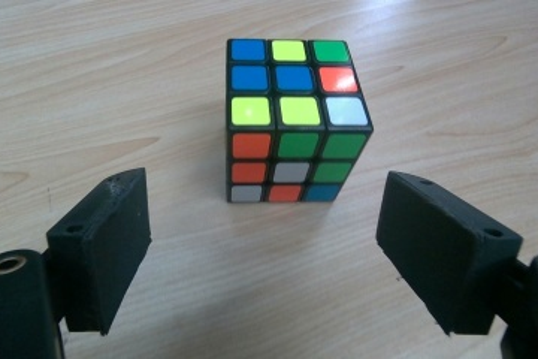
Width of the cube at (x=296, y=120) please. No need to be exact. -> about 0.05m
